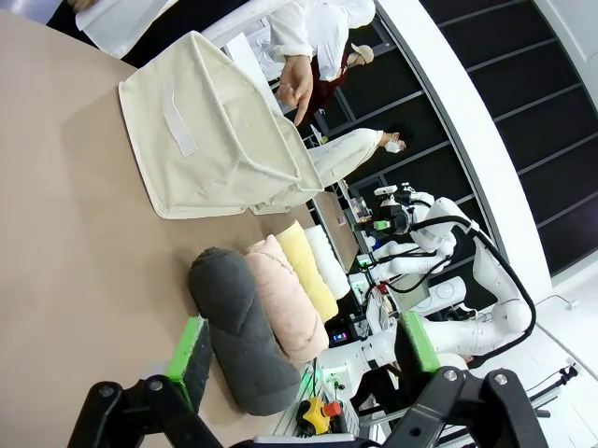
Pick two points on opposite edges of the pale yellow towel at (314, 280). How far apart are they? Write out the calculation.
Physical size ≈ 20.5 cm
Endpoints: (287, 229), (333, 315)
Size in the image = √((333 − 287)² + (315 − 229)²) = 98 px
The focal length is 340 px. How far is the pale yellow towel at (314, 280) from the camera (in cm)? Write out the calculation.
Depth = focal length × physical size ÷ size in the image = 340 × 20.5 ÷ 98 = 71.1 cm
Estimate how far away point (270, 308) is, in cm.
53.3
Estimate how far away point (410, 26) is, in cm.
358.0
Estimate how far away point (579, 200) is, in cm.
344.5
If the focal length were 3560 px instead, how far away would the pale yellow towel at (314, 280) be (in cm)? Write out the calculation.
Depth = focal length × physical size ÷ size in the image = 3560 × 20.5 ÷ 98 = 744.7 cm
